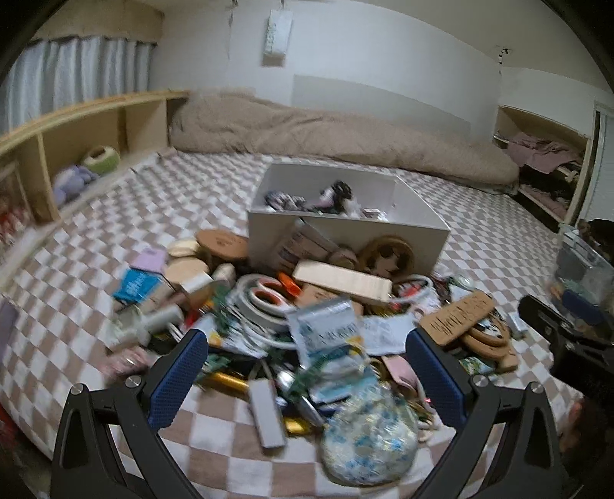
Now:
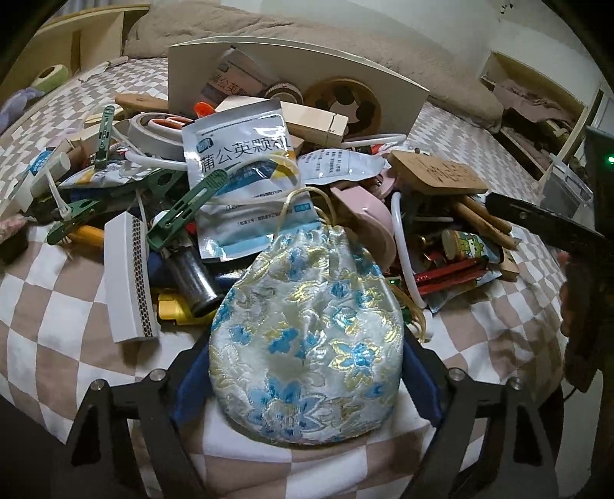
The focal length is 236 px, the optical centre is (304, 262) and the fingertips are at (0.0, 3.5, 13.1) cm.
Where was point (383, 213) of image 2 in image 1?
[412, 376]
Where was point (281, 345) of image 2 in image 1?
[361, 442]
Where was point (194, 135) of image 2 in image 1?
[297, 321]
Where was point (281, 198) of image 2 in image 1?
[355, 367]
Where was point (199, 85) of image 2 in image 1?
[276, 247]
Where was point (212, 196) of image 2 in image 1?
[316, 367]
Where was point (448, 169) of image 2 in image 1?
[460, 310]
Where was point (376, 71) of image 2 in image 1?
[410, 227]
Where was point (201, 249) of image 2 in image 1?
[312, 396]
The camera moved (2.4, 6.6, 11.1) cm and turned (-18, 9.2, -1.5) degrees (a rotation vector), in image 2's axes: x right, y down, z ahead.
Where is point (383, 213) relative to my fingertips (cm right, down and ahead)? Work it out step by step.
Match in image 1: (412, 376)
Lens distortion: too large to triangulate
Estimated depth ≈ 11.2 cm
Right of the camera ≈ 4.0 cm
Down from the camera ≈ -2.5 cm
Offset = (right, down, depth) − fingertips = (4.0, -2.5, 11.2) − (0.0, 3.5, 13.1) = (4.0, -6.0, -1.9) cm
Between the fingers? no
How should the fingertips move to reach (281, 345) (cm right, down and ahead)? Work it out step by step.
Match in image 1: (361, 442)
Lens distortion: too large to triangulate
Estimated depth ≈ 8.8 cm
Right of the camera = (x − centre x) × depth / focal length = (281 − 304) × 8.8 / 236 = -0.9 cm
Down from the camera = (y − centre y) × depth / focal length = (345 − 262) × 8.8 / 236 = 3.1 cm
Offset = (right, down, depth) − fingertips = (-0.9, 3.1, 8.8) − (0.0, 3.5, 13.1) = (-0.9, -0.4, -4.3) cm
Between the fingers? maybe
